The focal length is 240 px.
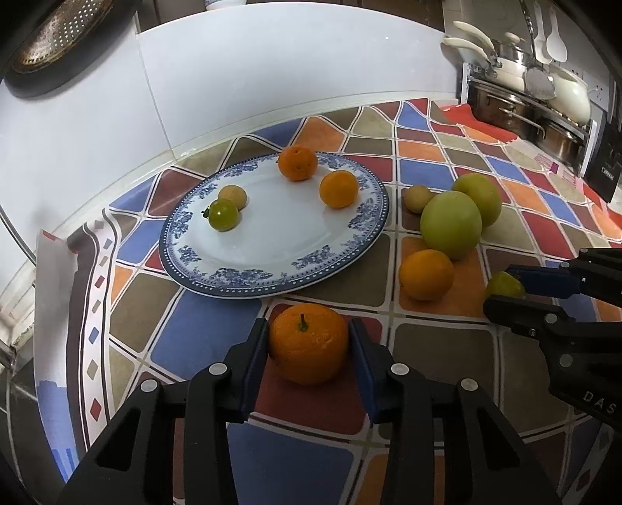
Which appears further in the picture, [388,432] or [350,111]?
[350,111]

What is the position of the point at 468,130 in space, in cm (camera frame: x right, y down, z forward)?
(33.1, -27.6, 35.4)

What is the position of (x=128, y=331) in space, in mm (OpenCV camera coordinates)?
(-145, 55, 148)

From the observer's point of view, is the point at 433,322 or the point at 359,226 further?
the point at 359,226

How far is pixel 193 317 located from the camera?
15.2 cm

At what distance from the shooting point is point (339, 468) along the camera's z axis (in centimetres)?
8.3

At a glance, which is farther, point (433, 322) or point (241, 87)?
point (241, 87)

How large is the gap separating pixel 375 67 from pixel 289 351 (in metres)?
0.483

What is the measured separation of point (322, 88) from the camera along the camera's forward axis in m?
0.313

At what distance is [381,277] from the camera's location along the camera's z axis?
0.513 ft

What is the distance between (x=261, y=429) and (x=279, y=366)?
41 millimetres

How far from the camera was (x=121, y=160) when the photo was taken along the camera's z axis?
0.223 m

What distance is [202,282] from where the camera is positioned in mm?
155

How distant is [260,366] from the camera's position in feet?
0.299

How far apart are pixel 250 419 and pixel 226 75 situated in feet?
1.202

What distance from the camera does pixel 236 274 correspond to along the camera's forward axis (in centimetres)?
16.1

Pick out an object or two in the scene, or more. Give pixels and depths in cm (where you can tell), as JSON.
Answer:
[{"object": "dimpled orange", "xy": [309, 342], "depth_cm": 9.8}, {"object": "colander", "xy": [47, 43]}]

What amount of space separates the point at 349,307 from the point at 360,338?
4.6 cm
